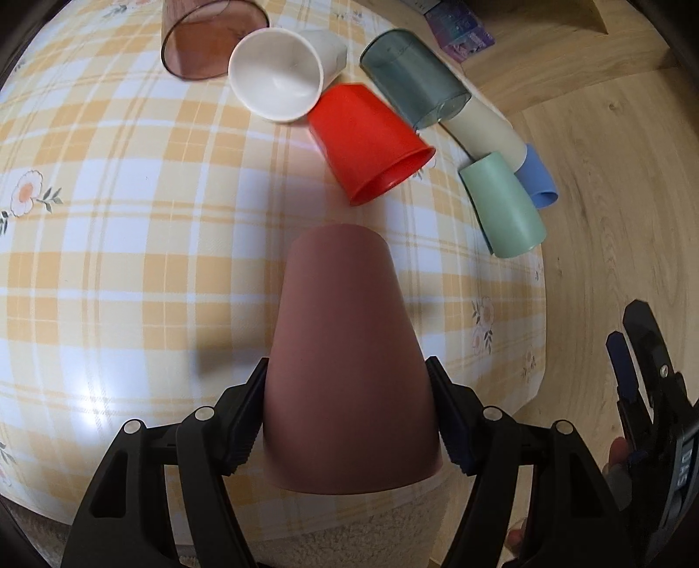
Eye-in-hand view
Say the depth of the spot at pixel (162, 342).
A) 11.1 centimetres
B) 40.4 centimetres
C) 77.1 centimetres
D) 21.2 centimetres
A
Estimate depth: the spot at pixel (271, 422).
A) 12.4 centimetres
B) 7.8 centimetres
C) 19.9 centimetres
B
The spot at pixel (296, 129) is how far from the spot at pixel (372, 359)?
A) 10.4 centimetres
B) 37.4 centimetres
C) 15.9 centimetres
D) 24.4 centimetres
C
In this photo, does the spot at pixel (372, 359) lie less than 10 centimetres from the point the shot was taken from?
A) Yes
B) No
A
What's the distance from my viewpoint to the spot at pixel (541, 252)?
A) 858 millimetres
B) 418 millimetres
B
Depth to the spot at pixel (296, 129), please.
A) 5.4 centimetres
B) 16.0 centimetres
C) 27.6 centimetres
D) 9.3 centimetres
B
